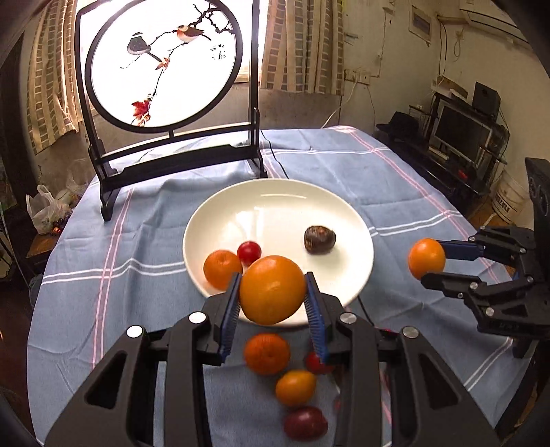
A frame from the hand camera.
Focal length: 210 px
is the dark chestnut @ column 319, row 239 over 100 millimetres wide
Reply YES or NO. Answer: NO
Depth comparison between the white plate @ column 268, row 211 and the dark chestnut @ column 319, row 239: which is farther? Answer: The white plate
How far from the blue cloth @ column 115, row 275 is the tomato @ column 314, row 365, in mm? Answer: 284 millimetres
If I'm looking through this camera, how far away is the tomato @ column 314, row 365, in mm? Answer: 167 millimetres
